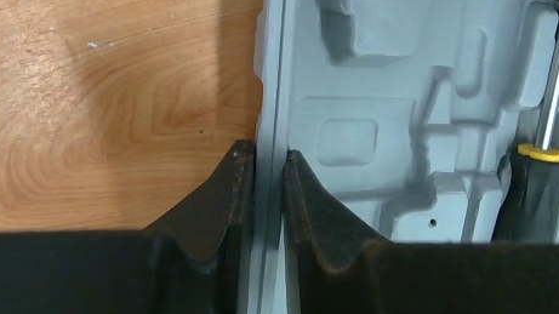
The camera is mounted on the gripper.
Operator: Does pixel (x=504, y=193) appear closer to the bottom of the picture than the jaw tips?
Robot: Yes.
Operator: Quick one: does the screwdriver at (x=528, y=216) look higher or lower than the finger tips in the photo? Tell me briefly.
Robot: The screwdriver at (x=528, y=216) is lower in the photo.
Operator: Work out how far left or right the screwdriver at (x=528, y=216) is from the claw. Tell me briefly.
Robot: Estimate: 8.9 cm right.
